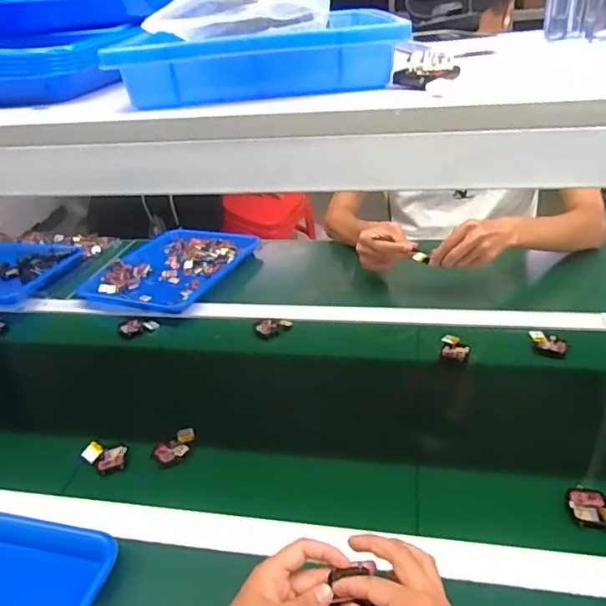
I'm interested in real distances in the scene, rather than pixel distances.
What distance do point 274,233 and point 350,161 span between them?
1.472m

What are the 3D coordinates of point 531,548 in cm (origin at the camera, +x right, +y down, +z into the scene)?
(22.1, 23.8, 52.5)

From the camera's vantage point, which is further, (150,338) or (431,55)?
(150,338)

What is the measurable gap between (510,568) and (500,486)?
0.097 metres

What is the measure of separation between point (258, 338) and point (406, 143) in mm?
558

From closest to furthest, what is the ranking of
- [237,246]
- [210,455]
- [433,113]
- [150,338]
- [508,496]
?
[433,113] → [508,496] → [210,455] → [150,338] → [237,246]

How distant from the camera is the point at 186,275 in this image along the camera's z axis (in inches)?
40.98

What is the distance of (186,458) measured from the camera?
2.152ft

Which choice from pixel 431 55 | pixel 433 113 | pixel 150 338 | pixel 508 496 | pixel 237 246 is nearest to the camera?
pixel 433 113

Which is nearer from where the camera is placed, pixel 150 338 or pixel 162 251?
pixel 150 338

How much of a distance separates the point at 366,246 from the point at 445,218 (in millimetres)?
311

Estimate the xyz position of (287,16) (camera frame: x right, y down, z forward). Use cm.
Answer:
(-1.0, -19.3, 36.5)

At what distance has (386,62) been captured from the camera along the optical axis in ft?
1.294

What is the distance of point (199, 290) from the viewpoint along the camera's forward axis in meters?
0.964

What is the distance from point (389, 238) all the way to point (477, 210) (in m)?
0.291

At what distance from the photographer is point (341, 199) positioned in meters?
1.168

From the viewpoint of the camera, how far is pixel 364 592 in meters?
0.421

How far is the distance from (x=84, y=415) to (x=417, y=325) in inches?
27.87

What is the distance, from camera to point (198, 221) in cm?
179.1

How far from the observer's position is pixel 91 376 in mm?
1108

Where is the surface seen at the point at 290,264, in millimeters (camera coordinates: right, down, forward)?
(-25, -80, 1120)

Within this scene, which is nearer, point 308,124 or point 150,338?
point 308,124

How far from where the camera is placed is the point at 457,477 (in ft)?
1.965
